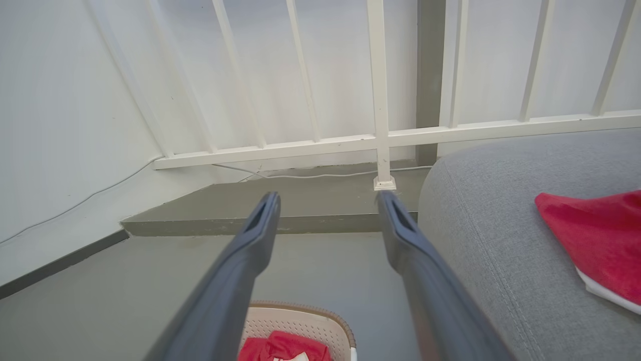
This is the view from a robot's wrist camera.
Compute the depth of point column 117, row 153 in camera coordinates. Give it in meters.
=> 0.858 meters.
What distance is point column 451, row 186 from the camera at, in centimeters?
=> 38.9 centimeters.
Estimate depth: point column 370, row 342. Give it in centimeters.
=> About 50.6 centimeters.
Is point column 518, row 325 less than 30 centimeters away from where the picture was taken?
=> yes
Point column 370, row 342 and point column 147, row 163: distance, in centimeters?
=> I'd say 96.1 centimeters.
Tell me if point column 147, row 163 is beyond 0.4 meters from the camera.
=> yes
